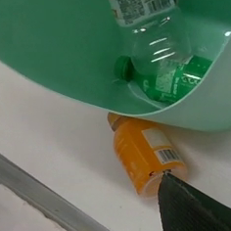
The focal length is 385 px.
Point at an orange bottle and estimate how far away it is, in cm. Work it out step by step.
Location: (143, 154)
Endpoints: (120, 162), (166, 136)
Span in the image = √((166 − 120)² + (162 − 136)²) = 53 px
Physical span ≈ 6.2 cm
Distance from the camera = focal length × physical span ÷ span in the image = 385 × 6.2 ÷ 53 = 45.0 cm
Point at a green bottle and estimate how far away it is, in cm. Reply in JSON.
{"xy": [169, 76], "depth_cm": 42.0}
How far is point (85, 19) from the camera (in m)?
0.421
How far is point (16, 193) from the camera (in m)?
0.617
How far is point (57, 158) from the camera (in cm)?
57.9
